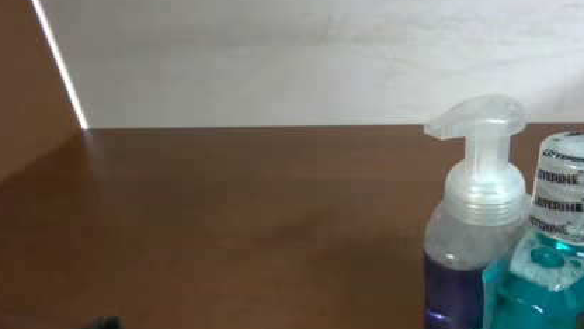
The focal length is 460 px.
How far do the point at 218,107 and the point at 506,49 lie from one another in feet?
1.339

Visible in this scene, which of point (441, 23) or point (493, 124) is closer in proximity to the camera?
point (493, 124)

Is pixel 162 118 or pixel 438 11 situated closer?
pixel 438 11

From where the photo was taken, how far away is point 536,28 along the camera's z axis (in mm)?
514

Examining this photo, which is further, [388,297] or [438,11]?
[438,11]

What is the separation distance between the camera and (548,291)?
151mm

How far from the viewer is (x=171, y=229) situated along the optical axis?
0.474 metres

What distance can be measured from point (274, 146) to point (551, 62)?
367 millimetres

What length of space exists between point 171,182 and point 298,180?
15.6cm

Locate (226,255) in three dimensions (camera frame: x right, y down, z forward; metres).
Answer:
(-0.057, 0.082, 0.420)

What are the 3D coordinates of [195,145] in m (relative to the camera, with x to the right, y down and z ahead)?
(-0.131, -0.026, 0.661)

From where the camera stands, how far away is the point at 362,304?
33.7cm

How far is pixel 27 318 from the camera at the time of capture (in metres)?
0.390

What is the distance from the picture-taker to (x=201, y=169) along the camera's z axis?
0.588 metres

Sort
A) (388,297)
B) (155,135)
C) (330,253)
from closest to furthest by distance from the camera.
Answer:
(388,297)
(330,253)
(155,135)

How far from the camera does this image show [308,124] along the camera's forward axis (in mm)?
667

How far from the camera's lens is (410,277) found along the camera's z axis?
0.354 m

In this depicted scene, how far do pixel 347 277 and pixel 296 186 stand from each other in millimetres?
167

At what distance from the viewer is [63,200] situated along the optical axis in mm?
568

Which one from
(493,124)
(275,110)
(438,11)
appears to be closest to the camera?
(493,124)

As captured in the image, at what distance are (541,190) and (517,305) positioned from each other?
0.145ft

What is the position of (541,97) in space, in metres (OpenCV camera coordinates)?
(0.319, -0.086, 0.550)

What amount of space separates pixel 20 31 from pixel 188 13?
0.773ft
